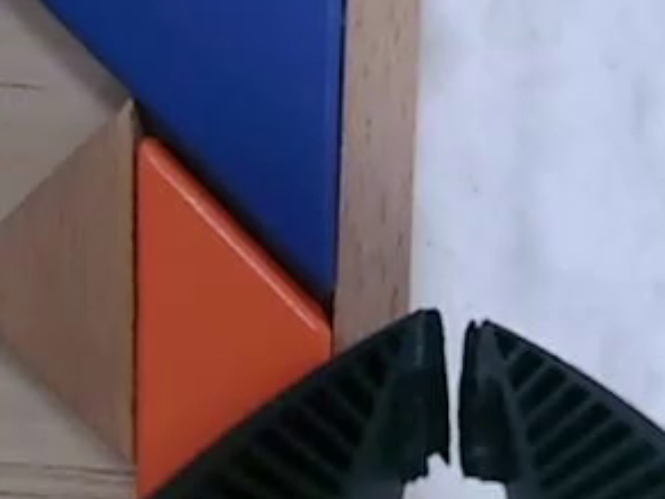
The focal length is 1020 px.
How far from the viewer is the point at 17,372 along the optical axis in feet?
0.502

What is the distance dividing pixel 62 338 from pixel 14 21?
0.042 metres

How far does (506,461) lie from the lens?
11.0cm

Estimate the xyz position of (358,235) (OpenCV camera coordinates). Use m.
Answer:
(0.003, -0.002, 0.135)

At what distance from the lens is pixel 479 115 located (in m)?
0.139

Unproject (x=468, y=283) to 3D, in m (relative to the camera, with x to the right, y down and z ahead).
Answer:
(0.019, 0.005, 0.143)

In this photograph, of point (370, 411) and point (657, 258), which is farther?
point (657, 258)

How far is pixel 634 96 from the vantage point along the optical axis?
0.136 meters

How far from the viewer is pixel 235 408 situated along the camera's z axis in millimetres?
140

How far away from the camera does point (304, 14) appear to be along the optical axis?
131mm

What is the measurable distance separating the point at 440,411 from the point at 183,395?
34 millimetres

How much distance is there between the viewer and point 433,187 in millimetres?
141

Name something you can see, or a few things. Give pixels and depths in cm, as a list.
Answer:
- wood-coloured triangle (53,267): 14.0 cm
- large blue triangle (201,28): 13.3 cm
- square wooden tray (383,7): 13.0 cm
- orange triangle (212,338): 13.8 cm

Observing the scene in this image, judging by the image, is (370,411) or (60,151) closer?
(370,411)

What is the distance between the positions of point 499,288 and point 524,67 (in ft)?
0.102

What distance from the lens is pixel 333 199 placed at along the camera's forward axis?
0.134 meters

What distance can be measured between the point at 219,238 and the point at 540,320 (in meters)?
0.045
